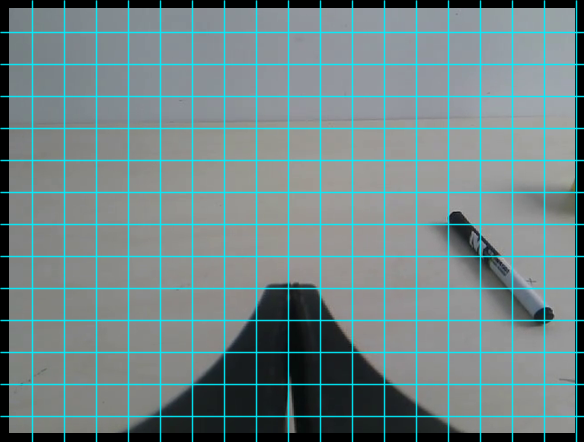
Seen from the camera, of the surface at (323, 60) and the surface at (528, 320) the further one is the surface at (323, 60).
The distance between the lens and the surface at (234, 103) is 26 inches.
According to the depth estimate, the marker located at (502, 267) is 16 inches from the camera.
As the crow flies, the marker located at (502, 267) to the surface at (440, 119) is 15 inches.
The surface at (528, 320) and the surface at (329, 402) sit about 14 inches from each other.
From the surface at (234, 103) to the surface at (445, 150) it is 13 inches.
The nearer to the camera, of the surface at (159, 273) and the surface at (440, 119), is the surface at (159, 273).
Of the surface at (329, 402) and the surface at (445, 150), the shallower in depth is the surface at (329, 402).
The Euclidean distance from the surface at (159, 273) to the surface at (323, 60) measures 16 inches.
